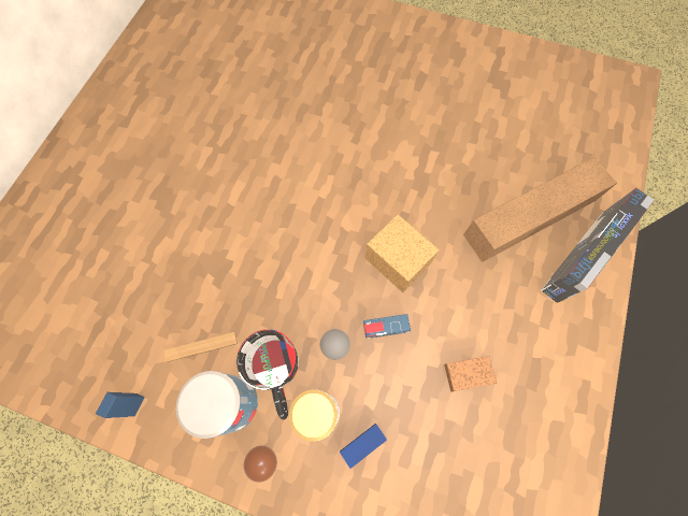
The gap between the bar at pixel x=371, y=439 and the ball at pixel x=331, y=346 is 3.8 inches.
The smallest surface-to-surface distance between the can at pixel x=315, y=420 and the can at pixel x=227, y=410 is 2.4 inches.
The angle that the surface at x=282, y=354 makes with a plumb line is 90 deg.
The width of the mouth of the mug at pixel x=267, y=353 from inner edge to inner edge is 2.9 inches.
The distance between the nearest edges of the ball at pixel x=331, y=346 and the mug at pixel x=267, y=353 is 1.3 inches.
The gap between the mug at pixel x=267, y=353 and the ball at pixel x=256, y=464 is 1.6 inches.
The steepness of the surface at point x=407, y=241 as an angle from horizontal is 0 deg.
